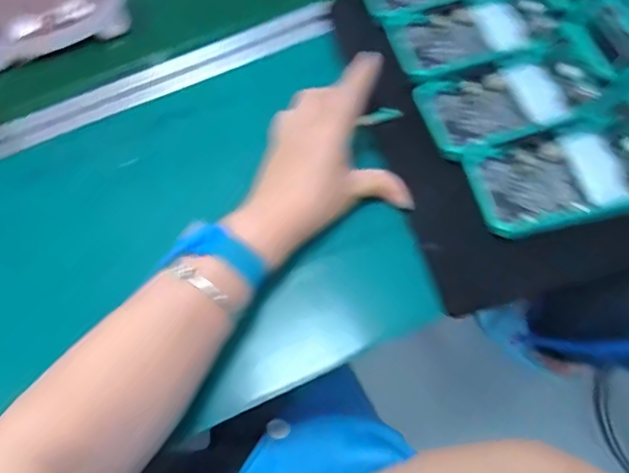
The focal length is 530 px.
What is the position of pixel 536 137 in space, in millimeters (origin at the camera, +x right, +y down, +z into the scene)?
(184, -82, 434)

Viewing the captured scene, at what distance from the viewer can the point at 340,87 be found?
429 millimetres

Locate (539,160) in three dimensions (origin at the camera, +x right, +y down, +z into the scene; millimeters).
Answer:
(184, -62, 428)

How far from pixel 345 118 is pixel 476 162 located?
0.370 ft

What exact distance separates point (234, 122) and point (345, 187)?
0.151 m

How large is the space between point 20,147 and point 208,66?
0.194m

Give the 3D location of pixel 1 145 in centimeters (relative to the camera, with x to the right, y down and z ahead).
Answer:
(-29.6, -8.6, 50.0)

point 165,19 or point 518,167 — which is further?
point 165,19

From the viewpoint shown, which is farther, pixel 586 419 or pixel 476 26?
pixel 586 419

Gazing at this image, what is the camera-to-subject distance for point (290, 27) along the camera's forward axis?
0.543 m

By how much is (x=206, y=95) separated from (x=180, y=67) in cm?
5.6

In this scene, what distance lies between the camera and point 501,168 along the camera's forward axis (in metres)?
0.428

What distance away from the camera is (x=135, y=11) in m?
0.814

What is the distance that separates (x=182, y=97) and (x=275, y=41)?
117 millimetres

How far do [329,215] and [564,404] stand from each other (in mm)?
944

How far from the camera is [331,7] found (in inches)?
21.17

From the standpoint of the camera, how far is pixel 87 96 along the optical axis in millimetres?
510

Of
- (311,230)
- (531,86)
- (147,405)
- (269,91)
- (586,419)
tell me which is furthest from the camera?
(586,419)

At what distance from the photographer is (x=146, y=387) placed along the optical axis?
1.135ft

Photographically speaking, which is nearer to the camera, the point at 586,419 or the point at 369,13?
the point at 369,13

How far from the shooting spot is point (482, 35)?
1.566 feet

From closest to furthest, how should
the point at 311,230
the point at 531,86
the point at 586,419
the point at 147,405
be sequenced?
the point at 147,405
the point at 311,230
the point at 531,86
the point at 586,419

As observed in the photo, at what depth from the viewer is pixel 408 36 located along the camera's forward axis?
1.625 ft
